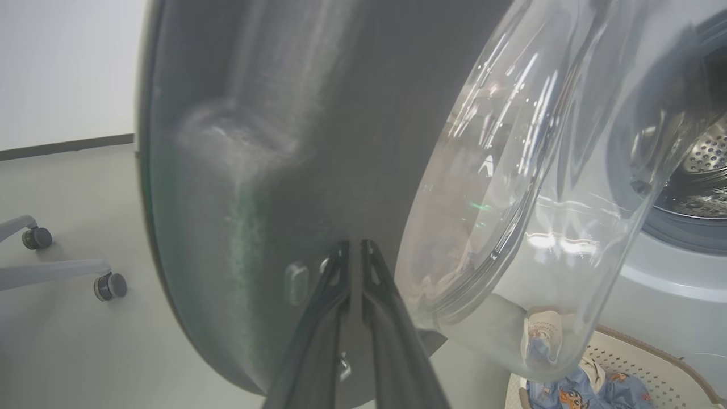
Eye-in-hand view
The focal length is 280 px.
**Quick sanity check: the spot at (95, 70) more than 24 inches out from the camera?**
yes

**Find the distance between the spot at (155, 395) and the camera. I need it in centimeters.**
It's roughly 52.9 centimeters from the lens.

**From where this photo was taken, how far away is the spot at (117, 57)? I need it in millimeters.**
I'd estimate 1175 millimeters.

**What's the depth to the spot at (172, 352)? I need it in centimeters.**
Its depth is about 59.4 centimeters.

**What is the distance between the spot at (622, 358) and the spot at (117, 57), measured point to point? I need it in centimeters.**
It comes to 193.9 centimeters.

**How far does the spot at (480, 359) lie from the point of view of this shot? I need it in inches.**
Depth: 22.5 inches.

